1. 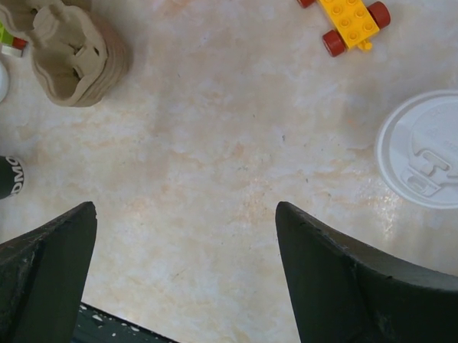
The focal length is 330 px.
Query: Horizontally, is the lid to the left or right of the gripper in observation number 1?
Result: right
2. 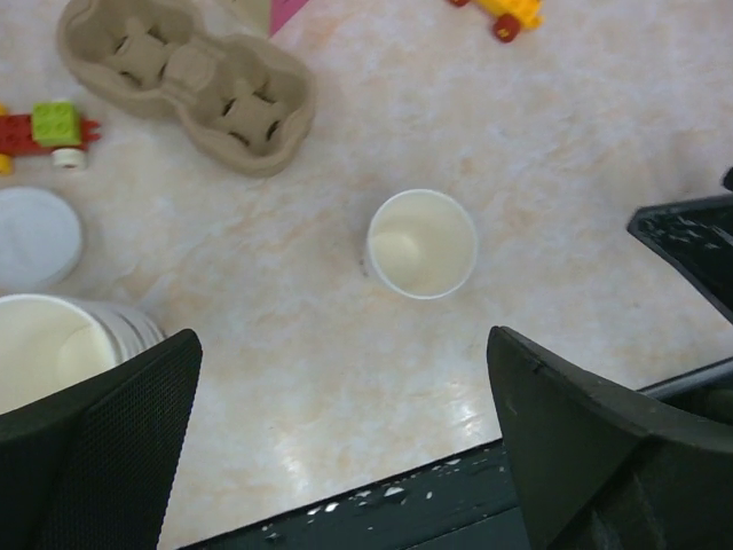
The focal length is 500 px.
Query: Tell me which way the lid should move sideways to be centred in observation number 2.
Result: right
